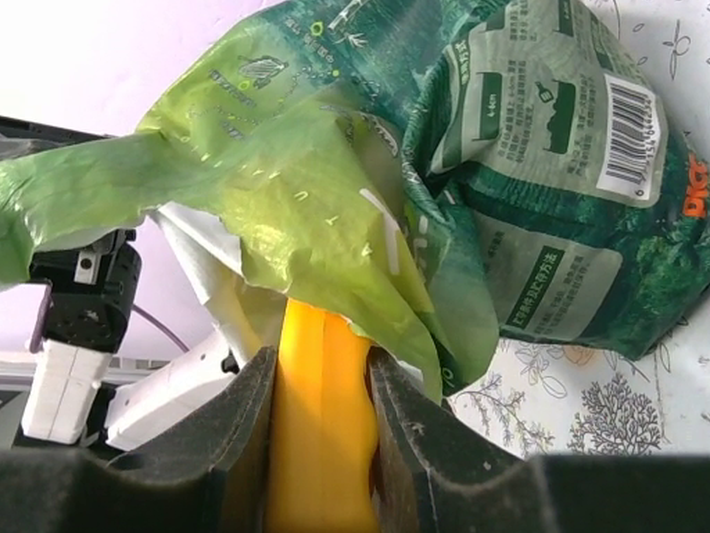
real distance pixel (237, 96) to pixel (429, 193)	3.6 in.
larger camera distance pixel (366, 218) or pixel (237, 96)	Pixel (237, 96).
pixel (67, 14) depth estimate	24.8 in.
